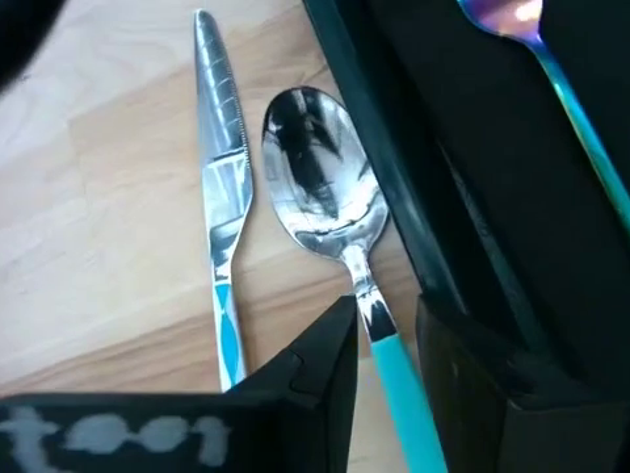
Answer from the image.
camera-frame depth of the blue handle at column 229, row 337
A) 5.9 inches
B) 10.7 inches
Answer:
A)
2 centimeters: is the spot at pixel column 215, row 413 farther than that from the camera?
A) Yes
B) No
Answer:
A)
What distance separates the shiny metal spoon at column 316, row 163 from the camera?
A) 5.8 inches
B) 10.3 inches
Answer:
A)
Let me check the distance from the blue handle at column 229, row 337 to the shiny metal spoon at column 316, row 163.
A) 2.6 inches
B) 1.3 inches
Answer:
A)
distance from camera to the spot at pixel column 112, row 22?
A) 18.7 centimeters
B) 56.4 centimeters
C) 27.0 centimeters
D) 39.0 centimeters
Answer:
A)
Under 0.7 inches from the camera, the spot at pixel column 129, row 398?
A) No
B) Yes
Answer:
A)
